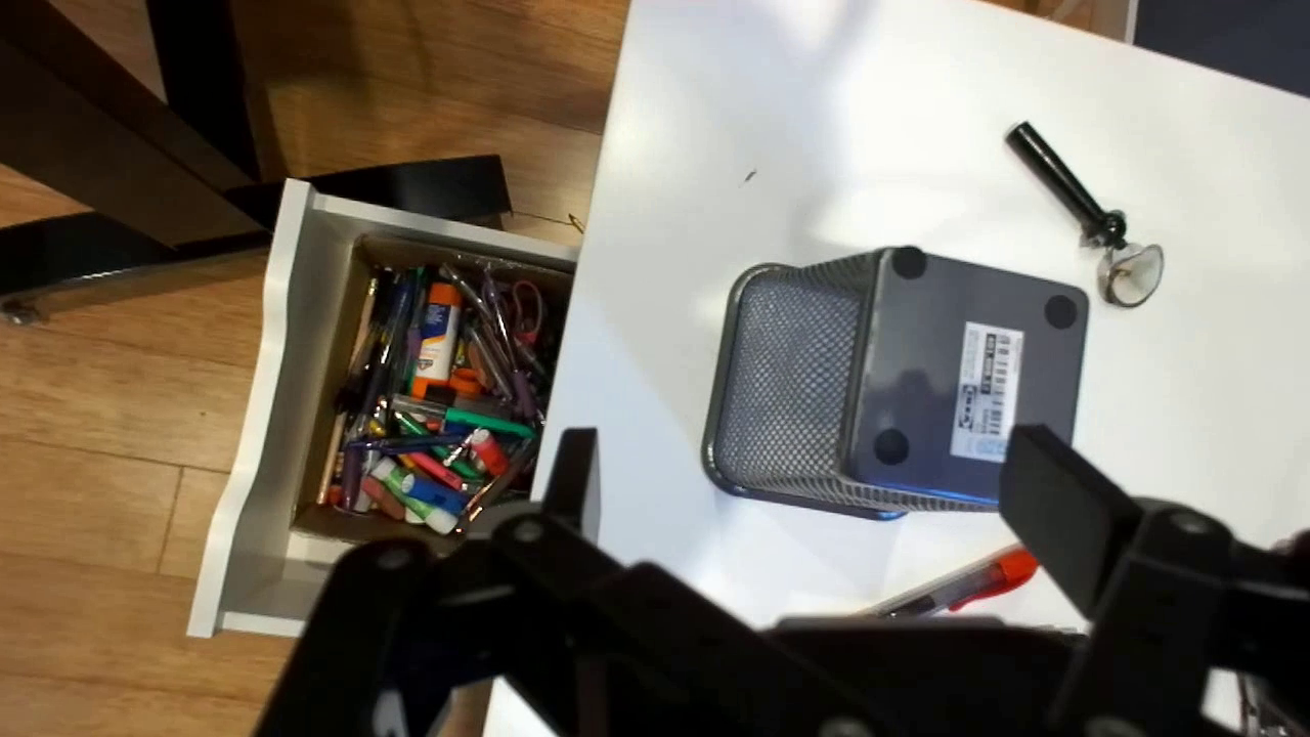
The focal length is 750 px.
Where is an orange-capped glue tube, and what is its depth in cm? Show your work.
Position in the image: (438, 334)
Endpoints: (430, 385), (447, 283)
Span in pixels = sqrt((447 - 430)**2 + (385 - 283)**2) = 103 px
True span ~ 8.7 cm
Distance from the camera = focal length * true span / span in pixels = 750 * 8.7 / 103 = 63.3 cm
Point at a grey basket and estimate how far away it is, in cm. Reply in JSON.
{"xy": [771, 446], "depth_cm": 27.7}
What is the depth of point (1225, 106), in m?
0.36
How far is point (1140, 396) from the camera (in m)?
0.35
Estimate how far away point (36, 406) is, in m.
0.95
